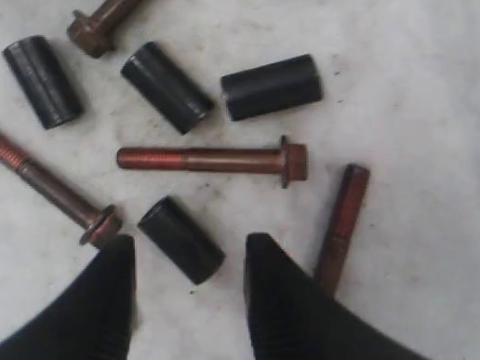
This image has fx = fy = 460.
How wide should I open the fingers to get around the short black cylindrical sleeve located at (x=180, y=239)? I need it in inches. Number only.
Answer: 0.7
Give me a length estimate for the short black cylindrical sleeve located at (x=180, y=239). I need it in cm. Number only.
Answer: 3.5
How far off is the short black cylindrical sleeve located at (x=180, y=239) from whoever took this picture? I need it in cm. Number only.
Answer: 17.9
